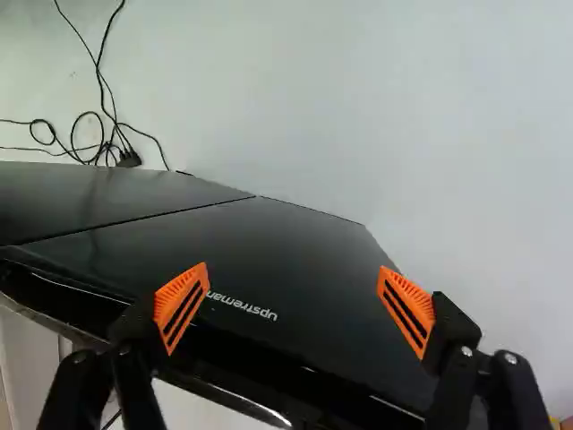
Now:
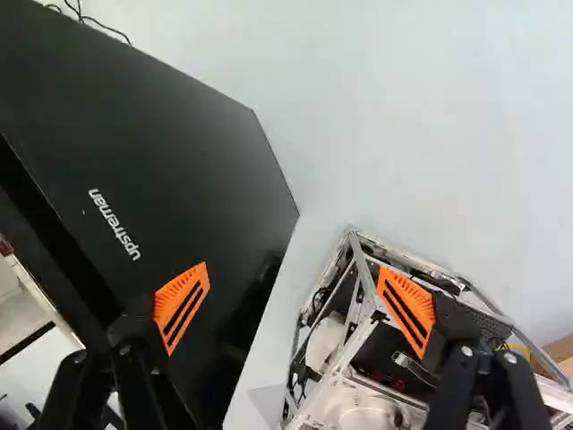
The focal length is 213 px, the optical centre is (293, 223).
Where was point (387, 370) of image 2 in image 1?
out of view
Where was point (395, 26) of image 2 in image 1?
[384, 128]
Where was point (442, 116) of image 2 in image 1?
[435, 198]
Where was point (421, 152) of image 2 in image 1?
[419, 230]
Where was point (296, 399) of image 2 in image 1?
out of view
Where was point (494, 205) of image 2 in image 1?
[498, 276]
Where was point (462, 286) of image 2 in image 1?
hidden
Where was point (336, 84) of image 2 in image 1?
[336, 175]
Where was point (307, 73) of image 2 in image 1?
[310, 166]
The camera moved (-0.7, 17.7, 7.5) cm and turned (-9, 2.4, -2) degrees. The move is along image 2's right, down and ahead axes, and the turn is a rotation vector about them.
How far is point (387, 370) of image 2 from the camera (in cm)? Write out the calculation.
Same point in image 1: out of view, so can't triangulate
Estimated depth ≈ 47.6 cm
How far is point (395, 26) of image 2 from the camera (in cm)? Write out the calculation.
Same point in image 1: (384, 128)
Lens distortion: too large to triangulate
Estimated depth ≈ 69.3 cm
